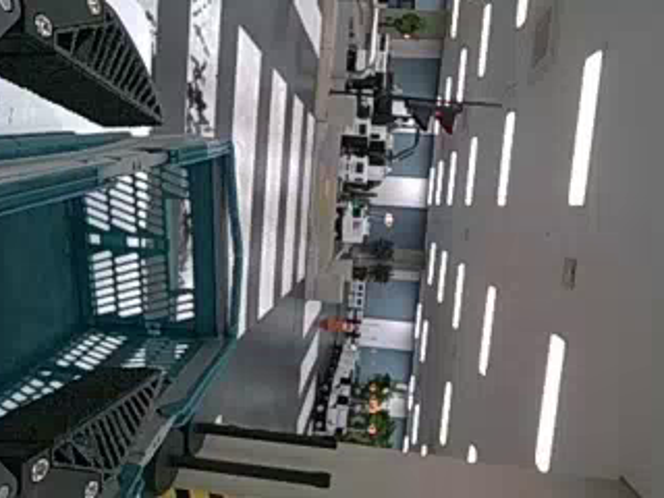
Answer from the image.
How much depth separates the spot at pixel <517, 59> from the spot at pixel <326, 320>? I need it in meters. -> That's about 3.95 metres.
Tell me the distance between the spot at pixel <333, 185> and the spot at pixel <517, 59>. I need it in meters. -> Around 3.39 metres.
what depth is the spot at pixel <333, 185> at
I need it in meters. -> Roughly 7.83 metres from the viewpoint.
